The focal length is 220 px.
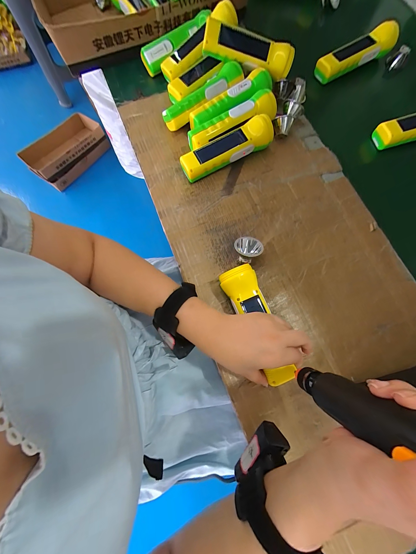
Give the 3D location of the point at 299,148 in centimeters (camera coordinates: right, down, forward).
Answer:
(17.3, -24.4, 41.2)

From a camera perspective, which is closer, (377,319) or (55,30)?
(377,319)

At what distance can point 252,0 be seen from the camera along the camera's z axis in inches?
21.00

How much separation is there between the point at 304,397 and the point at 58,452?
0.290 m

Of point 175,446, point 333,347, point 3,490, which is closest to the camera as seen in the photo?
point 3,490

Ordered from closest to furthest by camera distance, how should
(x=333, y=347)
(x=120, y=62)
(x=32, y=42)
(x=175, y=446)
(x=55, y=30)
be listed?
(x=333, y=347) → (x=175, y=446) → (x=55, y=30) → (x=120, y=62) → (x=32, y=42)

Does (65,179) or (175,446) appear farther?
(65,179)

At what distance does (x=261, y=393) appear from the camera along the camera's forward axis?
0.306m

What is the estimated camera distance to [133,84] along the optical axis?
0.444 meters

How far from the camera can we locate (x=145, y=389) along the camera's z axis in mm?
272

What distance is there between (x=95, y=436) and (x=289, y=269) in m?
0.314

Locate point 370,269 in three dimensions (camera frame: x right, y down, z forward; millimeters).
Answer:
(260, -12, 348)

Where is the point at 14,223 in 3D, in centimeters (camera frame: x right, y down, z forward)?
(-17.3, -4.8, 19.4)

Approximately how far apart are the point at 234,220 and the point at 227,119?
0.178m

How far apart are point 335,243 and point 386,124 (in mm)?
251

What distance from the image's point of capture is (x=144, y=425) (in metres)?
0.268

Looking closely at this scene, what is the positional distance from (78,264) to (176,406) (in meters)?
0.250

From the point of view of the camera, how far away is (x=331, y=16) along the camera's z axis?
0.529 metres

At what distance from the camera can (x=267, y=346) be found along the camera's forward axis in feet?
0.804

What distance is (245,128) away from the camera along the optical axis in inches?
14.90

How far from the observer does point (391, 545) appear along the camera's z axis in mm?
264

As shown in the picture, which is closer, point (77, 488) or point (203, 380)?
point (77, 488)

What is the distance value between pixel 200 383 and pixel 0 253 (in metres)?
0.314
